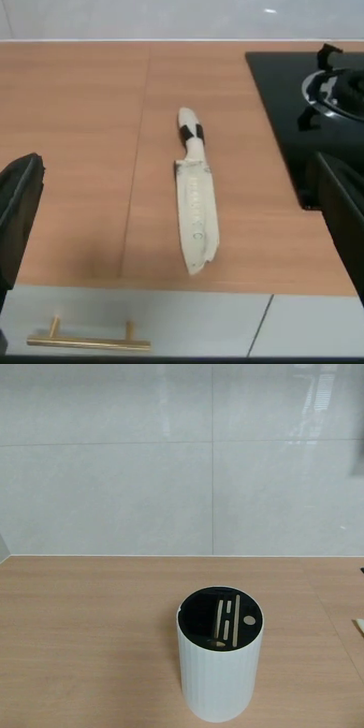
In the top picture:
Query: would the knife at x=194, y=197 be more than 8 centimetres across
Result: No.
